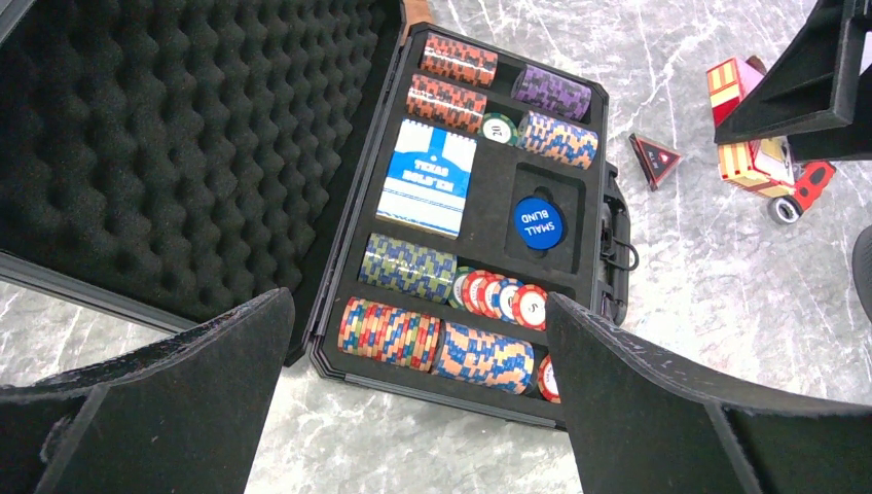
The depth of the black case near column 201, row 118 is 242mm.
The approach-axis offset between the TCP and the blue disc near column 537, row 216 is 193mm.
The left-right offset of the black case near column 201, row 118 with respect to the end effector is 123mm left.
